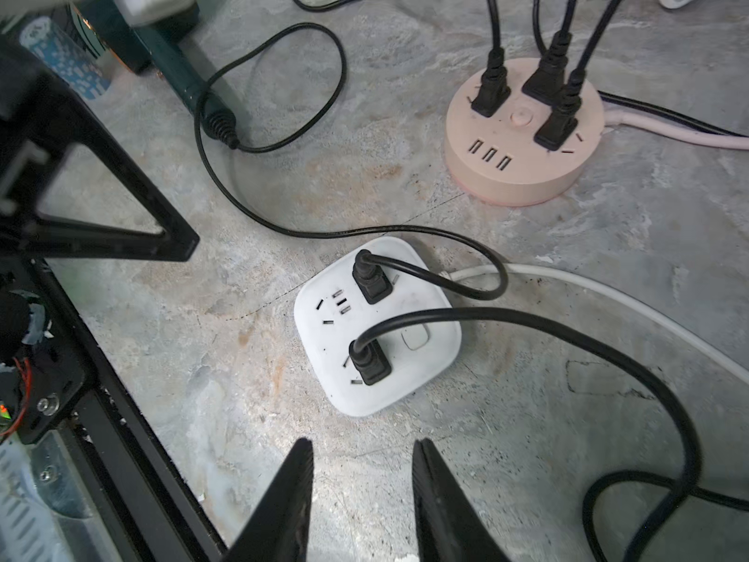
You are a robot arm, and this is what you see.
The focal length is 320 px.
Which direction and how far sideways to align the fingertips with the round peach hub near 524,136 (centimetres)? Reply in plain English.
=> Estimate: 11.9 cm right.
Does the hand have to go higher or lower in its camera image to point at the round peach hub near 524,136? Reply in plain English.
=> Move up in the image.
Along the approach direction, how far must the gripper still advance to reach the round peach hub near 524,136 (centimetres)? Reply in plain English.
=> 18.7 cm along the approach axis.
